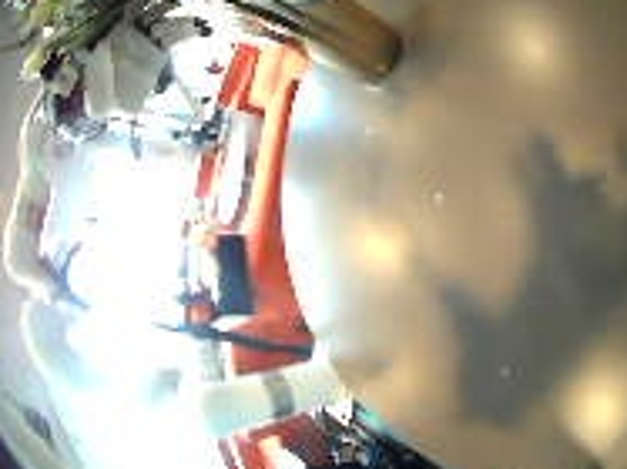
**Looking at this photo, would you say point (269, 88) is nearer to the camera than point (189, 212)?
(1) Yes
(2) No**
(1)

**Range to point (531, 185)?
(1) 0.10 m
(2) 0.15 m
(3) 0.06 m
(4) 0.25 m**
(2)

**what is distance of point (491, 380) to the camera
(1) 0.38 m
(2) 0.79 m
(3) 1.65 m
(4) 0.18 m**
(4)

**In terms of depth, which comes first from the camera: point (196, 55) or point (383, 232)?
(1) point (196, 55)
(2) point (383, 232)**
(2)

